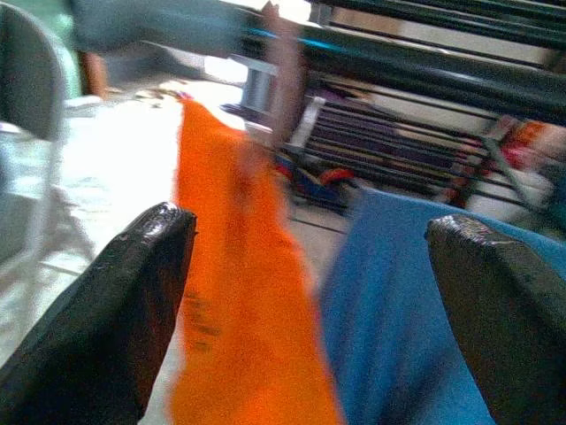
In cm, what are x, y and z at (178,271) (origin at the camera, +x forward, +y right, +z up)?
(8.5, -2.5, -1.5)

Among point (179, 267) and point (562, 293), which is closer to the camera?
point (562, 293)

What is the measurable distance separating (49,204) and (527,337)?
0.734m

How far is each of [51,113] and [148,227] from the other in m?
0.601

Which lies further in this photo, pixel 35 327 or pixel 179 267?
pixel 179 267

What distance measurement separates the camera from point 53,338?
0.184 feet

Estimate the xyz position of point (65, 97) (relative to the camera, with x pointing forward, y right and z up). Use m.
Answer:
(0.555, -0.335, 0.171)

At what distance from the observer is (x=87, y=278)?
0.208 feet

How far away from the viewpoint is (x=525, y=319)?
63mm

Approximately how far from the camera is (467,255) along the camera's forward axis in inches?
3.20

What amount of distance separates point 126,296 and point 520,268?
73 millimetres

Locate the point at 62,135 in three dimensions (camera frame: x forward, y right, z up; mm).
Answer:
(567, -346, 115)

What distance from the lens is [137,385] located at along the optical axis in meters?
0.068

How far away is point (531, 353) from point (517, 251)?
2.0 centimetres

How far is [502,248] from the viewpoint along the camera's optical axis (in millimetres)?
74

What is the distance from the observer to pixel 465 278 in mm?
82

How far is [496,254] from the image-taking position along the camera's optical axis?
0.073 m

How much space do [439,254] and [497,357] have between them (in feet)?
0.097

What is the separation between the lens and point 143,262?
2.65 inches
